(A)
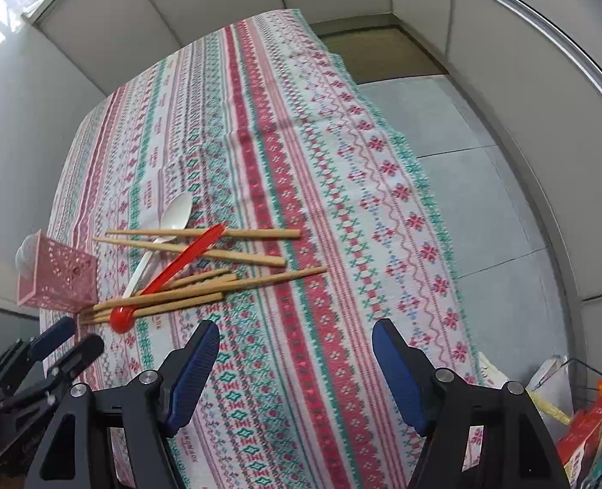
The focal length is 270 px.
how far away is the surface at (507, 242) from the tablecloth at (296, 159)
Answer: 51.9 centimeters
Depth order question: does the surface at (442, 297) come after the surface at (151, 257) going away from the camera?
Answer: no
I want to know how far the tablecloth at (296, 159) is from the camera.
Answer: 25.1 centimeters
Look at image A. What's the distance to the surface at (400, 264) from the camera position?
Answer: 20.1 centimeters
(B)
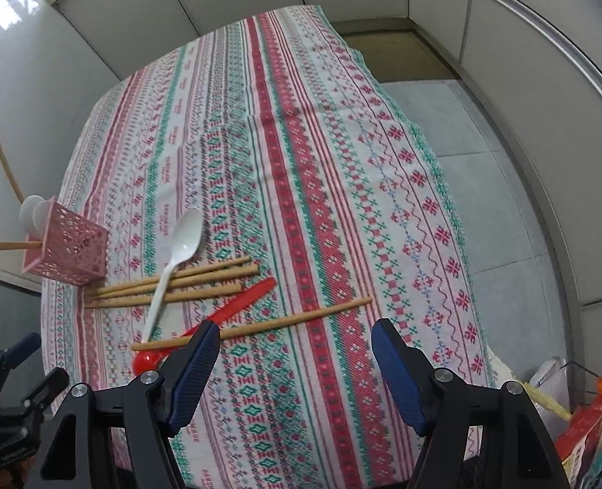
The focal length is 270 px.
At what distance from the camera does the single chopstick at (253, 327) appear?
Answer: 21.0 centimeters
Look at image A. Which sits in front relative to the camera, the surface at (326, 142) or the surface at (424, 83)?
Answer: the surface at (326, 142)
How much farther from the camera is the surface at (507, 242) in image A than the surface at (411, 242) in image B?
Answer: 25.6 centimeters
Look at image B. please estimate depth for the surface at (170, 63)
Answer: 42.1 centimeters
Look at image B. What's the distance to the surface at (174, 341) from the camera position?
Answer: 21.8 centimeters
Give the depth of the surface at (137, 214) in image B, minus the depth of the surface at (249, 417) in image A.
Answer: 9.3 centimeters
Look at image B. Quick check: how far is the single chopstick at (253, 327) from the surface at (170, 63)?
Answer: 55.9 centimeters
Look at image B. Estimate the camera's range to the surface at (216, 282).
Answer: 23.3 centimeters
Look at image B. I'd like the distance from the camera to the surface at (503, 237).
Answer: 47.7 centimeters
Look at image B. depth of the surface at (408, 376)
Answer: 7.5 centimeters
